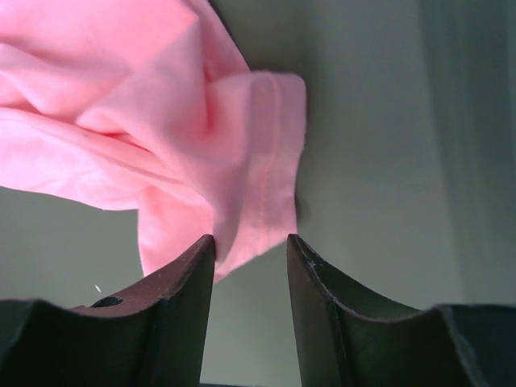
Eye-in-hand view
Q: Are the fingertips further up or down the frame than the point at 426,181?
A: Down.
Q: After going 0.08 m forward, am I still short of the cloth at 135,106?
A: No.
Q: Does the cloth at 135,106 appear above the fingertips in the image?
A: Yes.
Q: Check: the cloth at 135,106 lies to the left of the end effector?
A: Yes.
